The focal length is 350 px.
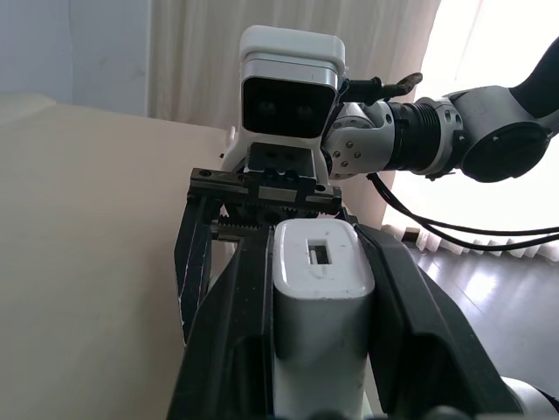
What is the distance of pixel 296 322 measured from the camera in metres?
0.070

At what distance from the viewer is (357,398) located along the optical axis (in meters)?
0.083

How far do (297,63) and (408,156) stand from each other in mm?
158

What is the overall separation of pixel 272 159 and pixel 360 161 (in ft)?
0.381

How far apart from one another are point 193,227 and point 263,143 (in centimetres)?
5.7

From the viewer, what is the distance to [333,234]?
8.8 centimetres

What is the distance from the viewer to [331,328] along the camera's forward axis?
7.1cm

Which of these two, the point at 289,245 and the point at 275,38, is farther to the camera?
the point at 275,38

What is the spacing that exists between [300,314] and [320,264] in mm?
13

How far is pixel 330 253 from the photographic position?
81 mm

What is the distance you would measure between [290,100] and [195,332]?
0.117m

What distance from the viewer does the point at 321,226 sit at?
3.61 inches

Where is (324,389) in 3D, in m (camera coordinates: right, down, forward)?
(0.011, 0.041, 0.079)

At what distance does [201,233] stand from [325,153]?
0.127m

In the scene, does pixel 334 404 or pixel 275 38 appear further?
pixel 275 38

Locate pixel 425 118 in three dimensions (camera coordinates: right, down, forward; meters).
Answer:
(0.112, -0.071, 0.261)

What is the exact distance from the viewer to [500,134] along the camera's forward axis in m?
0.243

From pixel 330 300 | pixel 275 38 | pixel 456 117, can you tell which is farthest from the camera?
pixel 456 117

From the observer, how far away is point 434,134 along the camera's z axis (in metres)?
0.259

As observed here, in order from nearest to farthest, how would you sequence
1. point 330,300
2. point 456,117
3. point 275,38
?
1. point 330,300
2. point 275,38
3. point 456,117

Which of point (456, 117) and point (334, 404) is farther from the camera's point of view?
point (456, 117)

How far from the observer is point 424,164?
273 mm

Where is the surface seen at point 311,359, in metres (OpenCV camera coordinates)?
(0.007, 0.032, 0.075)
